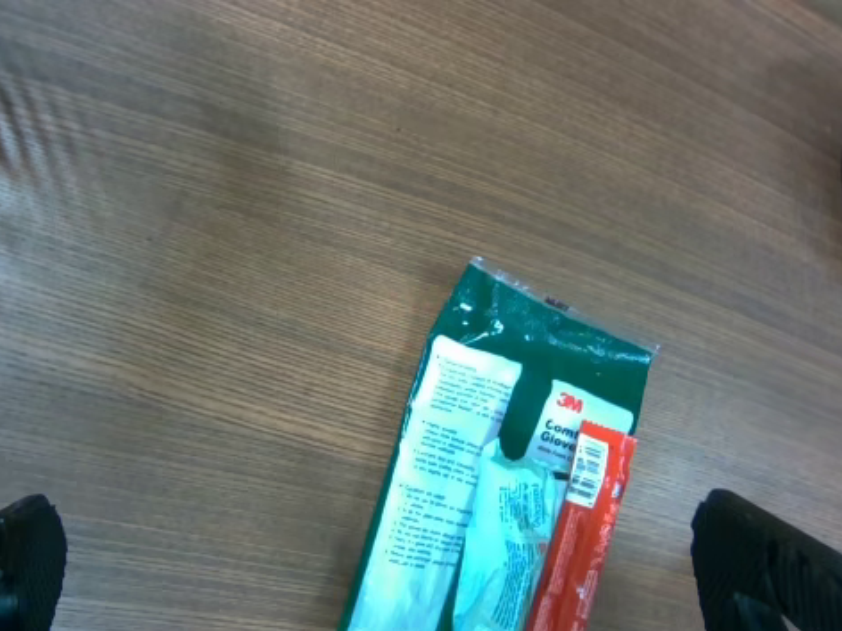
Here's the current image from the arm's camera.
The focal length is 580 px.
Measure the sideways offset of the long red packet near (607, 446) from the jaws. Use millimeters. Answer in JSON. Use signs: + is right.
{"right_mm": 120}

How far left/right must the TCP travel to sit in line with the package near (527, 373) (millimeters)? Answer in JSON. Use signs: + is right.
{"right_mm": 73}

How much reach is still needed along the approach axis to get level with the long red packet (millimeters)? Answer in JSON.
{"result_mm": 189}

